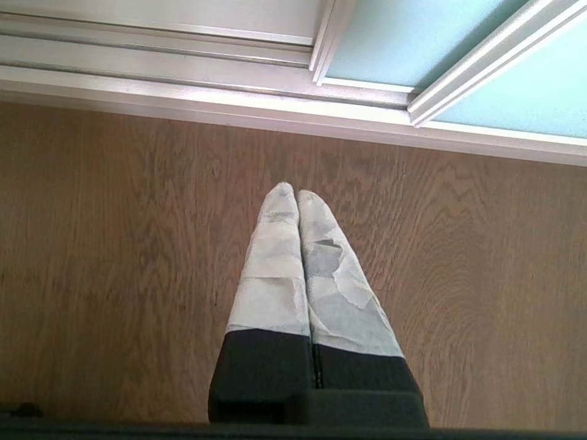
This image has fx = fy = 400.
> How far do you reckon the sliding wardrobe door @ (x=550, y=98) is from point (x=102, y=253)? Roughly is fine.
Approx. 61 cm
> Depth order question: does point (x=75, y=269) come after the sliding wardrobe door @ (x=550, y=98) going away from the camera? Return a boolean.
True
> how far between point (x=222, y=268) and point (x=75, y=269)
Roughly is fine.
Approx. 23 cm
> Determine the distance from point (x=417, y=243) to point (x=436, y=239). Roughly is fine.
Approx. 3 cm
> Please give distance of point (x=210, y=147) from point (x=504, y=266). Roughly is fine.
Approx. 51 cm
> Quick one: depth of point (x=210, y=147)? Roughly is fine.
Approx. 60 cm
